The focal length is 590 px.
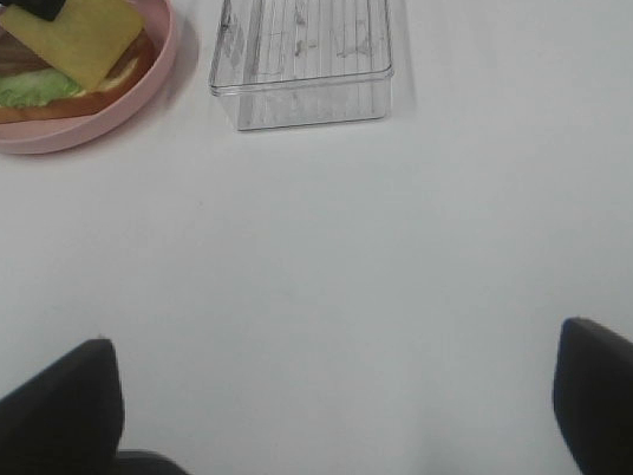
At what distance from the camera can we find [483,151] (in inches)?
16.02

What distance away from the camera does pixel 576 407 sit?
0.111 meters

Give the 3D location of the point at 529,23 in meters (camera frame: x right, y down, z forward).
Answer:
(0.171, -0.172, 0.470)

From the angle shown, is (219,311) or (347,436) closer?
(347,436)

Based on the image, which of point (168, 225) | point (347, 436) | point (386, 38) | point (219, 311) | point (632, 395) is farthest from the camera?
point (386, 38)

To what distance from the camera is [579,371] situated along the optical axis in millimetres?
109

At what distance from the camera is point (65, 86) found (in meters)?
0.468

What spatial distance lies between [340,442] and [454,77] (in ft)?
0.928

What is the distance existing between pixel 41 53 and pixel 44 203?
11.1 centimetres

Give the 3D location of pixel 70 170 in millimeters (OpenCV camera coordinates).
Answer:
(-187, -51, 455)

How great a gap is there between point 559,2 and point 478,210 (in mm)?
220

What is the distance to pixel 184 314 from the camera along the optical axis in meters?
0.373

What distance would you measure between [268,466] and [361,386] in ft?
0.210

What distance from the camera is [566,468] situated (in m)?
0.294

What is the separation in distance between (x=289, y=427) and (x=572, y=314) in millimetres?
169

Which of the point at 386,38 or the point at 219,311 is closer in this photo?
the point at 219,311

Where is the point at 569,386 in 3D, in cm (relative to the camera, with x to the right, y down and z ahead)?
(4.8, 2.8, 11.4)

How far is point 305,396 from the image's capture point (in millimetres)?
333

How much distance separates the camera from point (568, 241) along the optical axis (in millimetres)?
359

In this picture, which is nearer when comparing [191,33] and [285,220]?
[285,220]

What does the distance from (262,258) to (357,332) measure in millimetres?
82

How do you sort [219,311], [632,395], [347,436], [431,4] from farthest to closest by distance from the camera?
[431,4], [219,311], [347,436], [632,395]

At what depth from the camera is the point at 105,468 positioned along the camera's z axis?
11.4 cm
